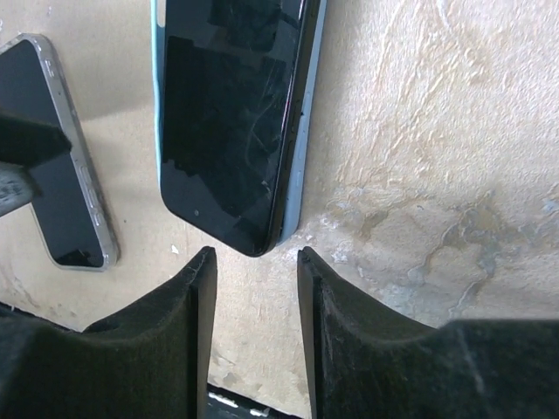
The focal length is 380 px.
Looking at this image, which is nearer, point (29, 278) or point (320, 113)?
point (320, 113)

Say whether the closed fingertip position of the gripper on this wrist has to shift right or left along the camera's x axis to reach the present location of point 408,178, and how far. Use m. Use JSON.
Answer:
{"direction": "right", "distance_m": 0.056}

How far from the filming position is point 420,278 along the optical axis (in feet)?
0.501

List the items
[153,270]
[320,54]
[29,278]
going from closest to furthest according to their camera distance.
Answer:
[320,54], [153,270], [29,278]

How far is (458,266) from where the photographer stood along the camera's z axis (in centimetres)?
14.4

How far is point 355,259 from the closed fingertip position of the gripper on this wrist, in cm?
4.4

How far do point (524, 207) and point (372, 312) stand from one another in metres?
0.077

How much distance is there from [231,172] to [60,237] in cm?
17.2

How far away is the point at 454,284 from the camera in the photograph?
0.147 meters

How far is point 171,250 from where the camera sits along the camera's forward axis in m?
0.222

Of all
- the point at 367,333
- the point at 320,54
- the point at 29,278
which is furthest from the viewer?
the point at 29,278

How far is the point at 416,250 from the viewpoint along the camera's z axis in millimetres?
150

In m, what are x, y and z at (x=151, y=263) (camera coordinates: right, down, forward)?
(-0.081, 0.034, 0.236)

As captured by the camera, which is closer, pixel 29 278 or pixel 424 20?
pixel 424 20

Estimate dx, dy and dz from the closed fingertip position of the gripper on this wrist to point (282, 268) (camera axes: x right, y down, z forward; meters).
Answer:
(0.010, 0.011, 0.037)

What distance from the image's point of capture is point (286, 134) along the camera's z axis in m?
0.140

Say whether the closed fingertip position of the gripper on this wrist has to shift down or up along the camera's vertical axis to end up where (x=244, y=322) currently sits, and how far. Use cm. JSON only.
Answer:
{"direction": "down", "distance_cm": 4.6}

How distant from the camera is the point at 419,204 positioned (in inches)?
5.66

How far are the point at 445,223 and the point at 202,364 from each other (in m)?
0.098

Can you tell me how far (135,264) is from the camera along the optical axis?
0.245m

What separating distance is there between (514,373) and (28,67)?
0.269 m

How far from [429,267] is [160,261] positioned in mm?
156

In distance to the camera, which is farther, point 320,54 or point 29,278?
point 29,278

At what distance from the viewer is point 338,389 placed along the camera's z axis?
0.074 metres

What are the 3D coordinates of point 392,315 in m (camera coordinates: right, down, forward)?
(0.024, 0.023, 0.083)

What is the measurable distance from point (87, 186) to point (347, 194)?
163 millimetres

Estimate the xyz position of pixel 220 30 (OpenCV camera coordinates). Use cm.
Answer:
(-2.2, -6.7, 14.2)
